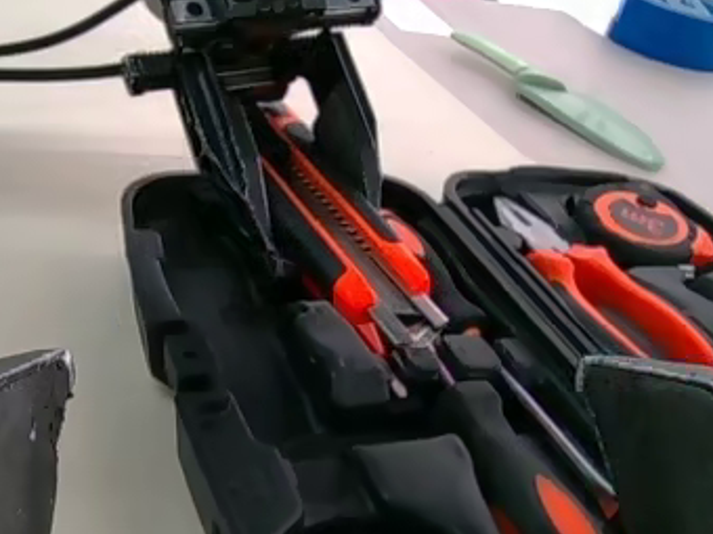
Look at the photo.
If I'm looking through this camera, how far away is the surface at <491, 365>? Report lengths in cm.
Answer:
28.8 centimeters
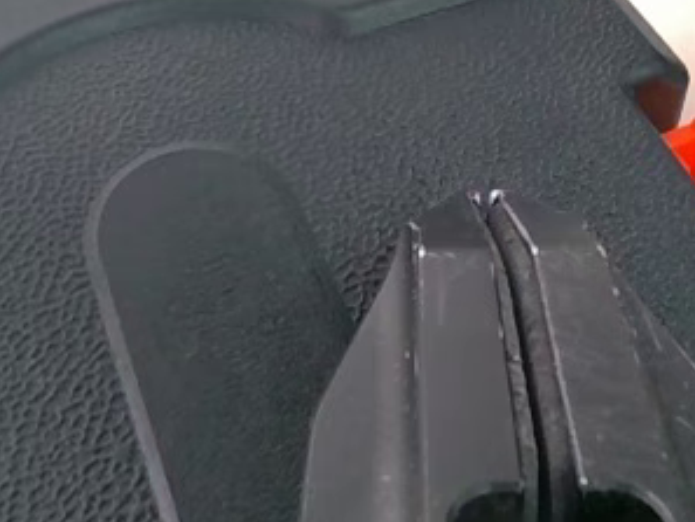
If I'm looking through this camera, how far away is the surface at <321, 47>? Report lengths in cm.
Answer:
12.2 centimeters
